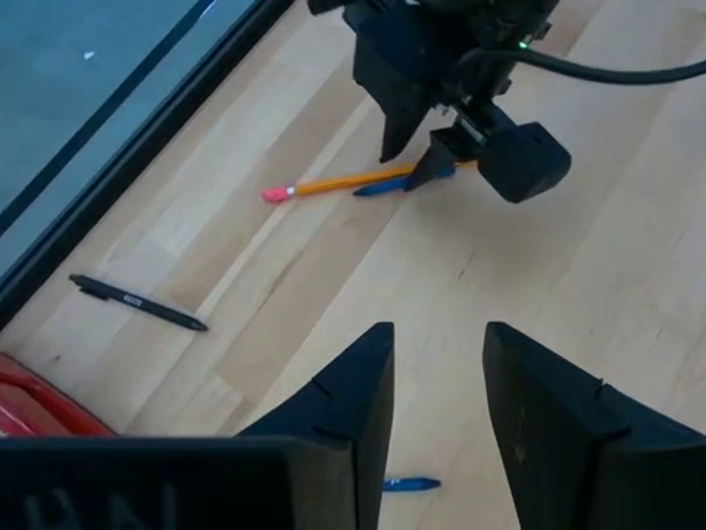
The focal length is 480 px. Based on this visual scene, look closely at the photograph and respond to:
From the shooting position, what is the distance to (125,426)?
0.383 m

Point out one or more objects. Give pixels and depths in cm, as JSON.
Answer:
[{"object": "blue stick", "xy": [378, 189], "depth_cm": 40.7}, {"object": "black pen", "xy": [138, 304], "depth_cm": 41.6}, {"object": "pencil", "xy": [340, 183], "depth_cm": 41.7}]

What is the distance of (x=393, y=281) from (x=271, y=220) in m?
0.125

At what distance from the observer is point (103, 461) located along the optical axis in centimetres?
3.6

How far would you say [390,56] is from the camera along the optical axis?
0.253 metres

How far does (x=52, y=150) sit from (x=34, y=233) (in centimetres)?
165.5

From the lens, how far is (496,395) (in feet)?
0.300

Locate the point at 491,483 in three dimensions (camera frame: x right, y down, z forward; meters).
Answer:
(0.092, 0.144, 0.305)

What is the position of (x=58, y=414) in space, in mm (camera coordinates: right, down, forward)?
(-222, 113, 377)

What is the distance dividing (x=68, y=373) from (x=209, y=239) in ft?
0.519

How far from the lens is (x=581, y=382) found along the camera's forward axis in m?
0.073

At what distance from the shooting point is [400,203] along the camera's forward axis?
0.400 meters

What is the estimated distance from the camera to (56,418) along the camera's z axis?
36.8 centimetres

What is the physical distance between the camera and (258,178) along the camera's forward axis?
44.4cm

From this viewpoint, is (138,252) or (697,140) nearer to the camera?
(697,140)

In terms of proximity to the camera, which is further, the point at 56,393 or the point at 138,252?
the point at 138,252

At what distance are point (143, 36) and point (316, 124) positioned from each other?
1898 mm

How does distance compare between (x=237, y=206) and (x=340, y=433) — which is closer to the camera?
(x=340, y=433)
